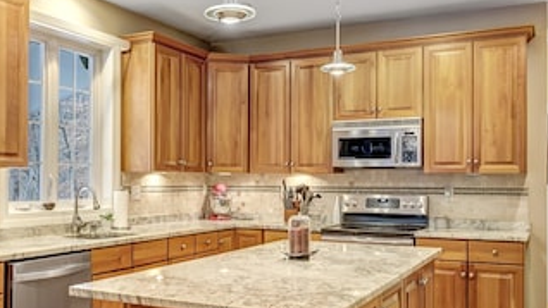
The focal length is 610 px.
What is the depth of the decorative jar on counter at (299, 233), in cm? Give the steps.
Endpoints: (299, 213), (298, 259)
Real size ≈ 22.9 cm
Size in pixels = √((299 - 298)² + (259 - 213)²) = 46 px
Depth = focal length × real size / size in pixels = 610 × 22.9 / 46 = 303.7 cm
